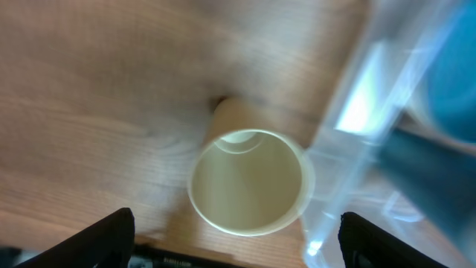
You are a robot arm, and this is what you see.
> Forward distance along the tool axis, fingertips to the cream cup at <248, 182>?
Around 13.7 cm.
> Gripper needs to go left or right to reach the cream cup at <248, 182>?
Right.
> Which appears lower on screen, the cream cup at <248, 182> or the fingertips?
The fingertips.
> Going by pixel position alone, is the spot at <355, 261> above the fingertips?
No.
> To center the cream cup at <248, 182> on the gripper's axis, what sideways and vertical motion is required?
Right 1.0 cm, down 8.6 cm.
